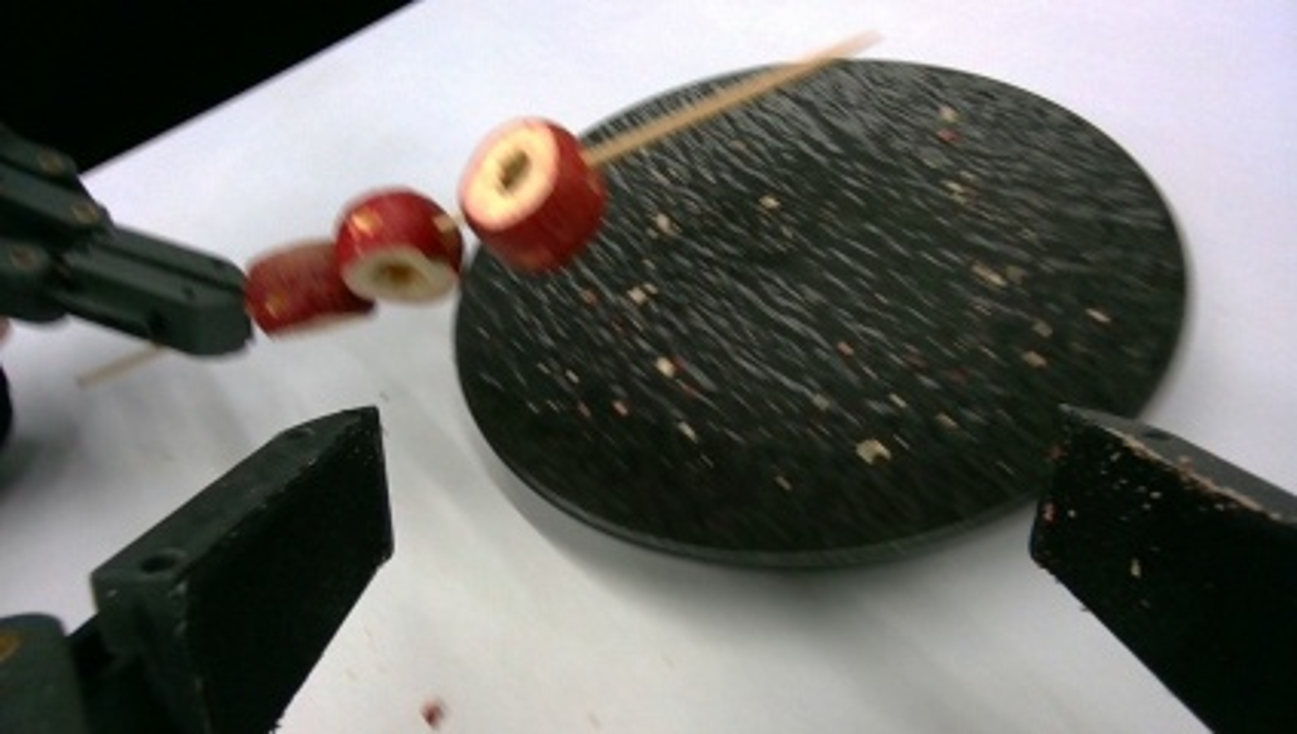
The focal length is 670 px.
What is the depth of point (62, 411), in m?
0.27
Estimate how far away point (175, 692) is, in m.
0.06
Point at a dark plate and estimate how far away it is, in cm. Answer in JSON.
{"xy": [879, 270], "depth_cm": 20.4}
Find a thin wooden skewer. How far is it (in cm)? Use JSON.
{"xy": [760, 87], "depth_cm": 26.3}
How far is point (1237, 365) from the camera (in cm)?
17.0
